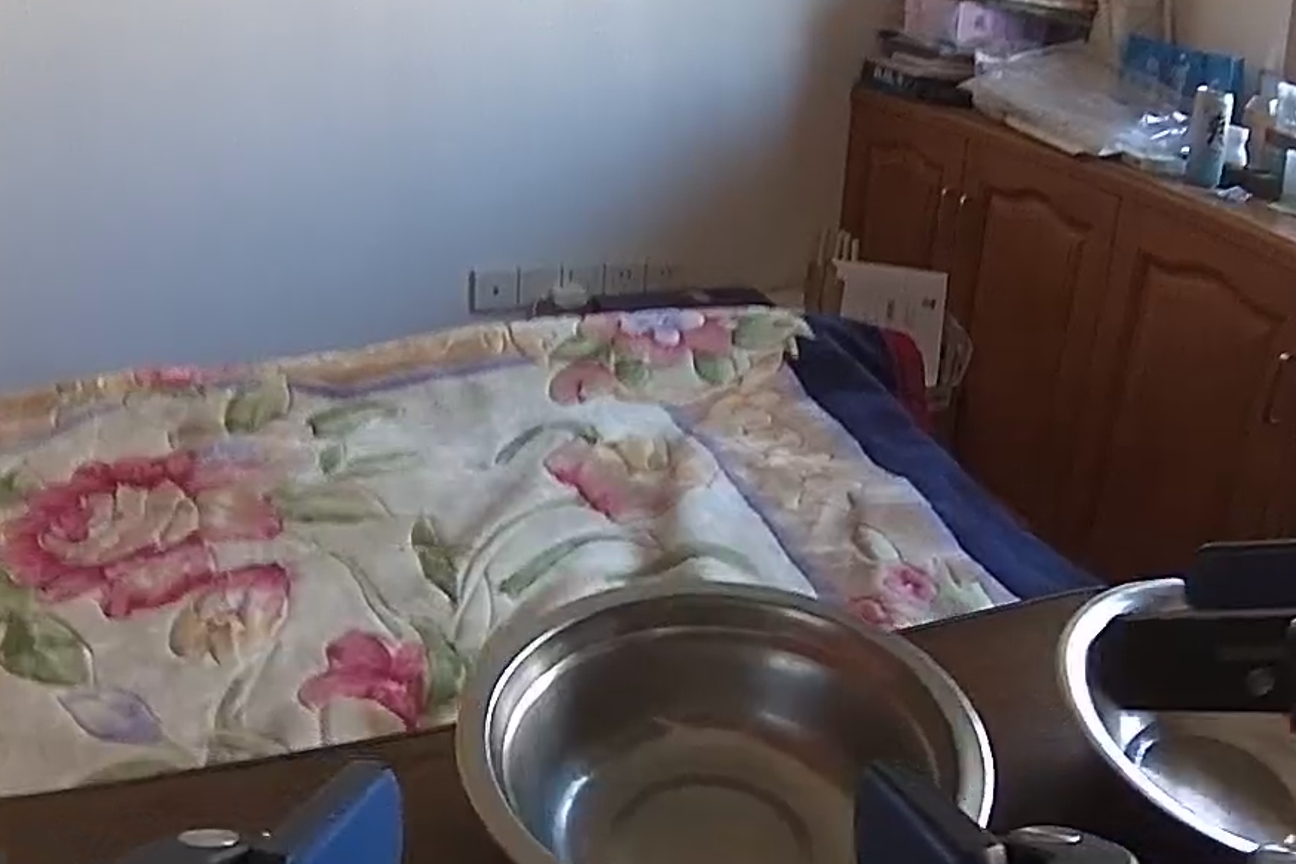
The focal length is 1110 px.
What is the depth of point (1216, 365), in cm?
131.7
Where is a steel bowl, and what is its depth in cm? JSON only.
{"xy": [670, 754], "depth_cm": 30.9}
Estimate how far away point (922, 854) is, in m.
0.11
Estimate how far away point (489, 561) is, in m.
0.90
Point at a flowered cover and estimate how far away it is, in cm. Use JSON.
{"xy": [134, 573], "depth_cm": 84.0}
